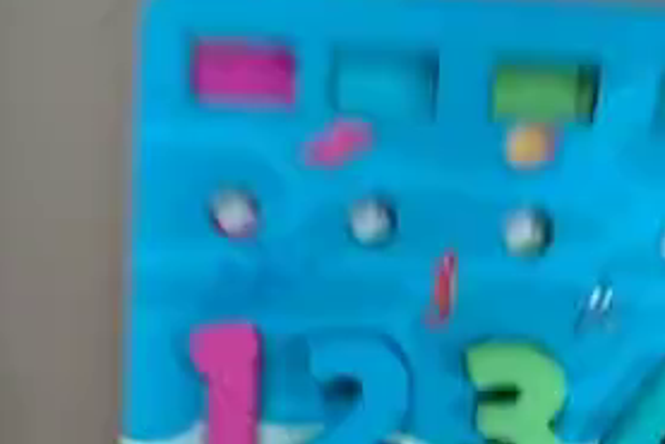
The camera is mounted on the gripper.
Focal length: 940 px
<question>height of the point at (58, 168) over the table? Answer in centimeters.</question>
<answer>0.0 centimeters</answer>
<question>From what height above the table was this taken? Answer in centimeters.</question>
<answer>23.4 centimeters</answer>
